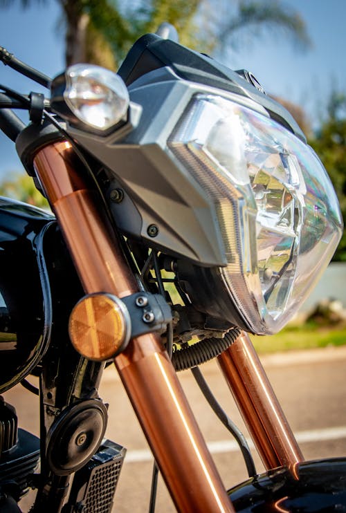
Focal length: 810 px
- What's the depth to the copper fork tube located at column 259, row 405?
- 90 cm
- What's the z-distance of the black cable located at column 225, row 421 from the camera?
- 92 cm
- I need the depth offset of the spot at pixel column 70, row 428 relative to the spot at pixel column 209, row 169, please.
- 11 cm
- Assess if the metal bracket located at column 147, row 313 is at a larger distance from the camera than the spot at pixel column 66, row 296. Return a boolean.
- False
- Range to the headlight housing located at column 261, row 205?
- 72 cm
